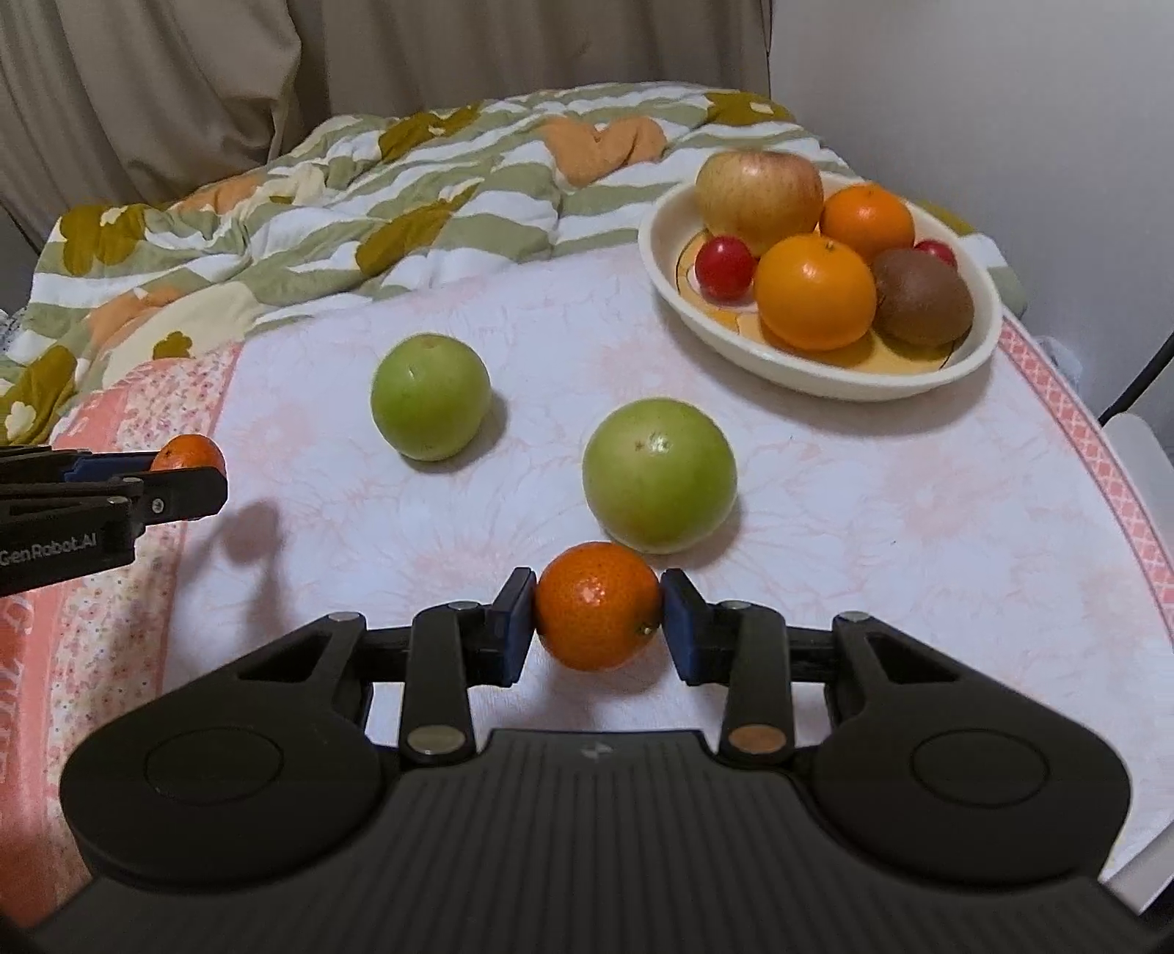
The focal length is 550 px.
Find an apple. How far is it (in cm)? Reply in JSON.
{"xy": [658, 465], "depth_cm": 16.9}
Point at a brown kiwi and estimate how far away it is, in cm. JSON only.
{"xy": [923, 299], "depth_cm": 22.2}
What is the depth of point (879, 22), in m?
0.649
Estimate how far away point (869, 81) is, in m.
0.764
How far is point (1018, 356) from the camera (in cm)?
23.7
